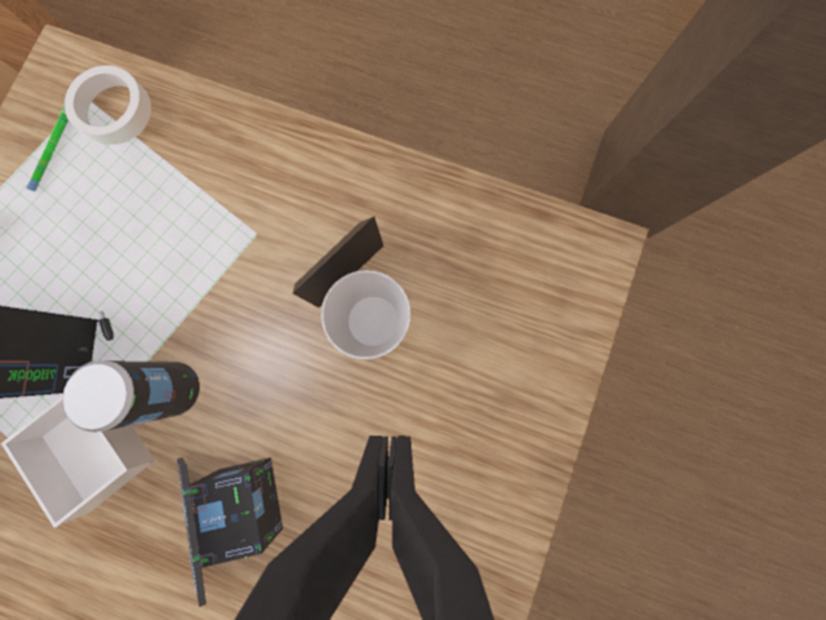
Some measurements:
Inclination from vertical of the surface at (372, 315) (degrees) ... 90
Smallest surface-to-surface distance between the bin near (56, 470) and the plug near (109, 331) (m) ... 0.056
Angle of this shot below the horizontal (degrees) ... 82
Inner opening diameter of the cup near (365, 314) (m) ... 0.091
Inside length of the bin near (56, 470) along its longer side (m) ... 0.105
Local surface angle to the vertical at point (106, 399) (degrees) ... 90
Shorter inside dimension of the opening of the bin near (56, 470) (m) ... 0.088
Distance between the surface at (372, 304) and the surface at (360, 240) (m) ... 0.092
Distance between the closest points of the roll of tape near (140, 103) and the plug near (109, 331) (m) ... 0.226
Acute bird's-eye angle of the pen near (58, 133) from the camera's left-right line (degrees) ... 72
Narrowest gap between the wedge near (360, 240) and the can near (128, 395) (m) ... 0.160
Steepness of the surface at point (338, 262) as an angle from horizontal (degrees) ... 90
